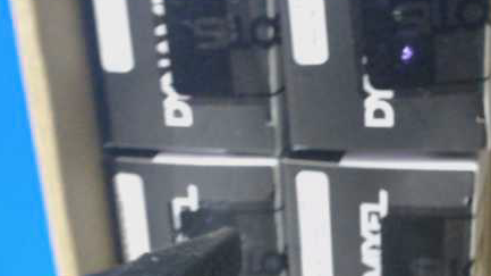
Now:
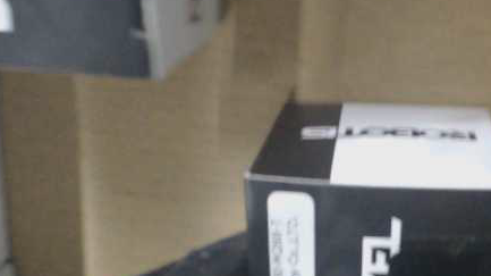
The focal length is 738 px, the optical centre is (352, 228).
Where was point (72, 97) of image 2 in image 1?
hidden
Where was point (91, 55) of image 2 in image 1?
[445, 137]
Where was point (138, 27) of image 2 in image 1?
[478, 116]
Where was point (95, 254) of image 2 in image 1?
hidden
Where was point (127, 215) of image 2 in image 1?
hidden
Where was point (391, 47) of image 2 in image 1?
out of view
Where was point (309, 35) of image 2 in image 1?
out of view
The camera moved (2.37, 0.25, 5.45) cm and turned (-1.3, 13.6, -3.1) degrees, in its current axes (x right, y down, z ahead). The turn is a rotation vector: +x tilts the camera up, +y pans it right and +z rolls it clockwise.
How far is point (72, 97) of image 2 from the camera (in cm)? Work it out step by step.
In image 1: hidden, so can't triangulate
Estimated depth ≈ 17.6 cm
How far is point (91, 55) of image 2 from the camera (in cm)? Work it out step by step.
In image 1: (445, 137)
Lens distortion: small
Corrected for the turn = (445, 137) rotated by (1.3, -13.6, 3.1) degrees = (274, 121)
Disparity in x = 274 - 91 = 183 px
Pixels from centre = 274 - 352 = -78 px
Depth = (focal length · move right - pixels from centre · move ahead) / disparity = (738 · 2.37 - (-78) · 5.45) / 183 = (1749.06 - (-425.1)) / 183 = 2174.16 / 183 = 11.9 cm
